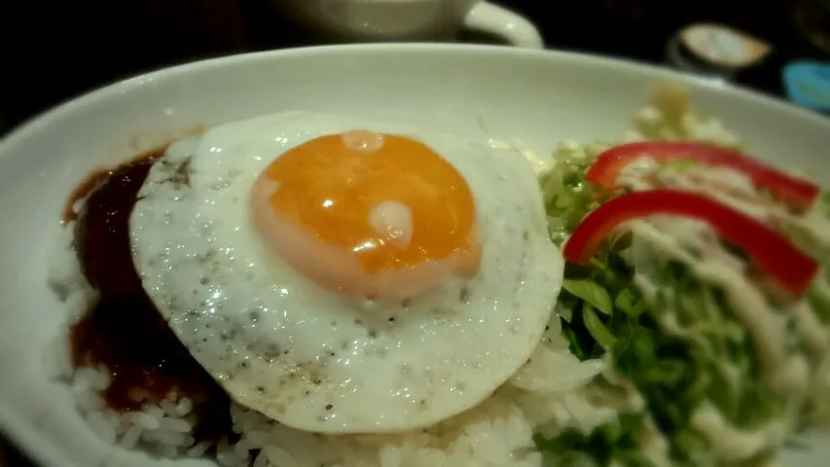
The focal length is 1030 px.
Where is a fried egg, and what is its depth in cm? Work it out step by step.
Position in the image: (346, 267)
Opposite edges: (130, 232), (554, 302)
Apparent size = √((554 - 130)² + (302 - 232)²) = 430 px
True size ≈ 8.8 cm
Distance from the camera = focal length · true size / apparent size = 1030 · 8.8 / 430 = 21.1 cm
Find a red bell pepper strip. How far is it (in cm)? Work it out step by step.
Position in the image: (703, 210)
Opposite edges: (588, 214), (817, 265)
Apparent size = √((817 - 588)² + (265 - 214)²) = 235 px
True size ≈ 4.9 cm
Distance from the camera = focal length · true size / apparent size = 1030 · 4.9 / 235 = 21.5 cm
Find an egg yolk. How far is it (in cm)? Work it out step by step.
Position in the image: (369, 214)
Opposite edges: (252, 191), (476, 235)
Apparent size = √((476 - 252)² + (235 - 191)²) = 228 px
True size ≈ 4.7 cm
Distance from the camera = focal length · true size / apparent size = 1030 · 4.7 / 228 = 21.2 cm
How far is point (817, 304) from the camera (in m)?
0.21
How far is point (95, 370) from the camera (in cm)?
20.9
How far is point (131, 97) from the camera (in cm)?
25.2
